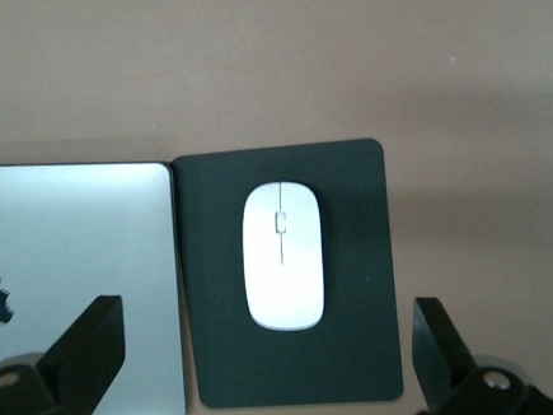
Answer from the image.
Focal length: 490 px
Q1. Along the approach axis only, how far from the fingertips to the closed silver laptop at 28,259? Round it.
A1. 8 in

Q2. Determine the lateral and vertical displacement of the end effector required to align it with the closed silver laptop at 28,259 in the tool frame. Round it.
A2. 8 in to the left, then 2 in down

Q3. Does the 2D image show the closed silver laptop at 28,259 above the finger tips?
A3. yes

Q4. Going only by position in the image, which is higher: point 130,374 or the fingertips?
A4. the fingertips

